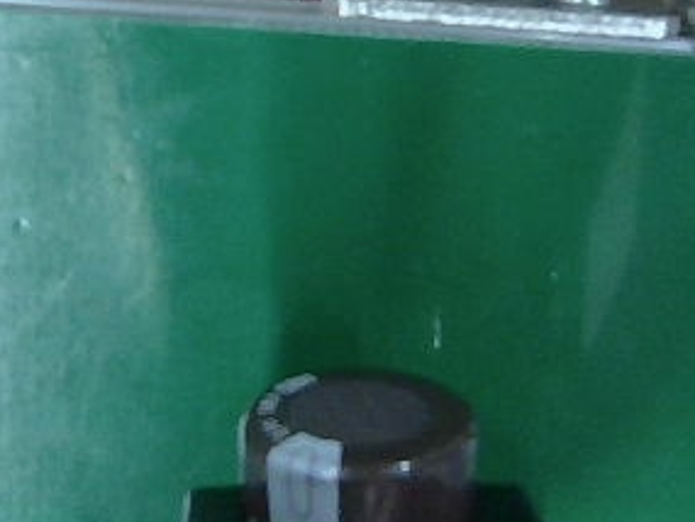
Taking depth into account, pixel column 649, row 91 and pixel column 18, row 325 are 10.3 centimetres apart.
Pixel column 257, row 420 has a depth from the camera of 14.3 centimetres.
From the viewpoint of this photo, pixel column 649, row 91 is 16.9 centimetres away.
